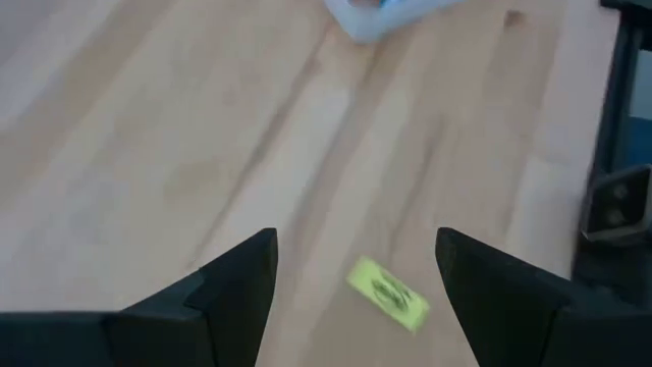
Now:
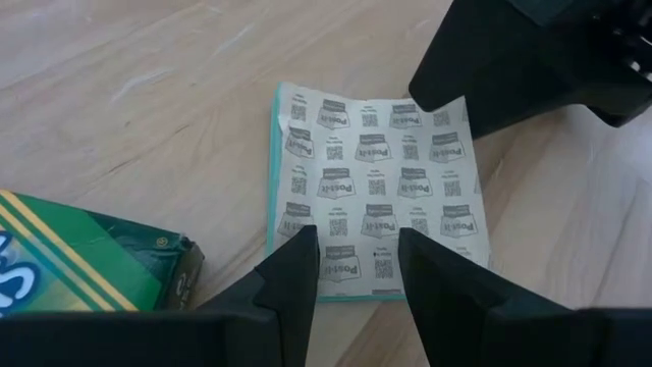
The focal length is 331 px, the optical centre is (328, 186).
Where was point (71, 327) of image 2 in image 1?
on the gripper
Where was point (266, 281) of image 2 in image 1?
on the gripper
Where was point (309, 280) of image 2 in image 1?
on the gripper
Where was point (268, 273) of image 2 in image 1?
on the gripper
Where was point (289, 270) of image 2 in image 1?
on the gripper
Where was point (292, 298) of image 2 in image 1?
on the gripper
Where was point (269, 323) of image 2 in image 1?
on the gripper
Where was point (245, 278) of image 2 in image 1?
on the gripper
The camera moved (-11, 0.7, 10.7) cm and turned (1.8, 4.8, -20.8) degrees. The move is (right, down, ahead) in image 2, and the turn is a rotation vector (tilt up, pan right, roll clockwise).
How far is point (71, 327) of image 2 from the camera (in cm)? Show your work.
Match in image 1: it moves with the camera, so can't triangulate
Estimated depth: about 3.6 cm
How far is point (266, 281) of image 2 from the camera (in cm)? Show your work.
Match in image 1: it moves with the camera, so can't triangulate
Estimated depth: about 6.9 cm
